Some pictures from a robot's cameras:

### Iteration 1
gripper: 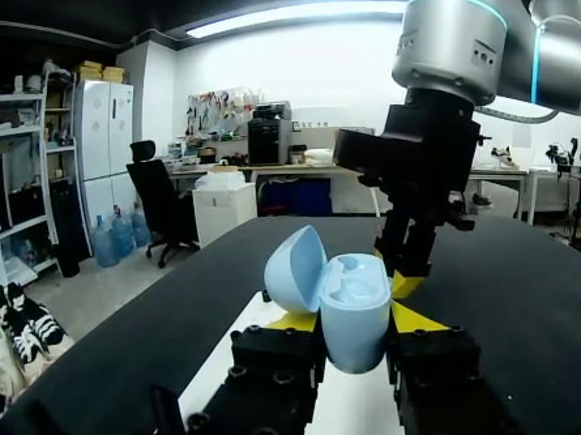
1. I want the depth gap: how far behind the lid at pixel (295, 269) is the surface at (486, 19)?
3.0 cm.

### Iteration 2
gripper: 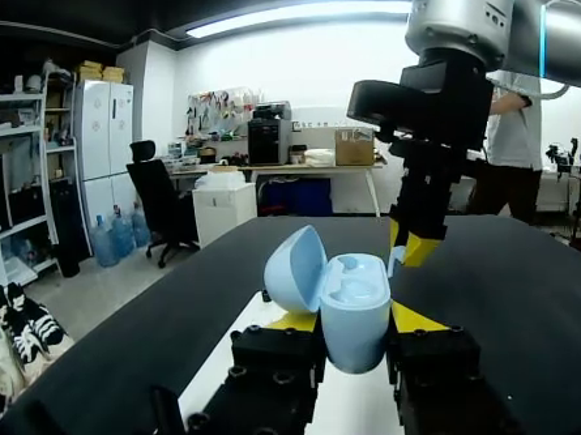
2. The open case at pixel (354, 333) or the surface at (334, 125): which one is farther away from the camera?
The surface at (334, 125).
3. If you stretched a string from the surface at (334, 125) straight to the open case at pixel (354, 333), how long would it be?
302.4 cm.
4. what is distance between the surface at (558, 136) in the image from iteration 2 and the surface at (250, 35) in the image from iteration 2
402.2 cm.
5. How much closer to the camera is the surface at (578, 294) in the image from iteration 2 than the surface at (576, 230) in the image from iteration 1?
135.9 cm.

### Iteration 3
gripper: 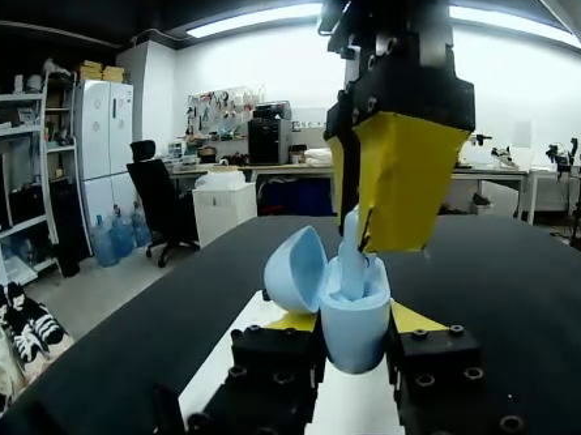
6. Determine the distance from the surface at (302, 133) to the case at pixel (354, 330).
304.3 cm.
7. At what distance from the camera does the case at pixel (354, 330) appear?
8.0 cm.
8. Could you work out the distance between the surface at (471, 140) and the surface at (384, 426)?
277.6 cm.
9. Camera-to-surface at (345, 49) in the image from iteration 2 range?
266.5 cm.
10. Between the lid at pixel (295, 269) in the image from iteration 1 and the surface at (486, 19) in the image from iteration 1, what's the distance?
22.2 cm.
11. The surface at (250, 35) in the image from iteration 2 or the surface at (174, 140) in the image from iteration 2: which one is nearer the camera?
The surface at (250, 35) in the image from iteration 2.
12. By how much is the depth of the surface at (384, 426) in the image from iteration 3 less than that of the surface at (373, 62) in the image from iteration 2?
247.0 cm.
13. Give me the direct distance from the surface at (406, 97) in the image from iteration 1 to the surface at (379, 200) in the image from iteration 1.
287.9 cm.
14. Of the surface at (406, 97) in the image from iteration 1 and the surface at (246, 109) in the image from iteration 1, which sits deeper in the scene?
The surface at (246, 109) in the image from iteration 1.
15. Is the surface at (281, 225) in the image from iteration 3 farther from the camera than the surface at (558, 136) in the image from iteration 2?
No.
